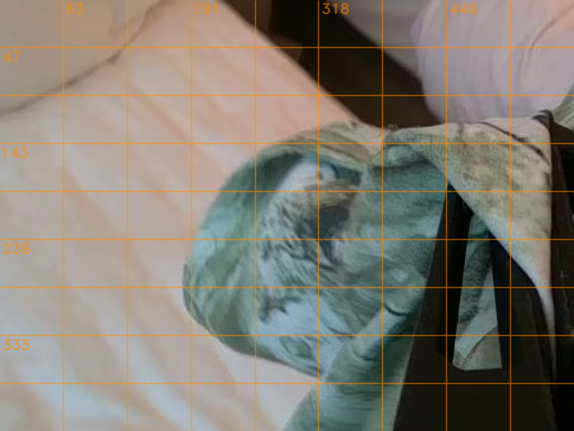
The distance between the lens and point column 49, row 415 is 585 mm.
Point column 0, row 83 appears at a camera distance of 809 mm.
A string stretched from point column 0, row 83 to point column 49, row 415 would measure 375 mm.
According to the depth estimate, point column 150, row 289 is 679 mm from the camera.
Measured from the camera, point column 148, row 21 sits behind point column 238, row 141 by 180 mm.
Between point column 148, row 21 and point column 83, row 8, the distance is 152 mm.
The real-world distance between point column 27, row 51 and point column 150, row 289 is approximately 308 mm.
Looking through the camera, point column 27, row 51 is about 819 mm away.
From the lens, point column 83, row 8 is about 881 mm away.
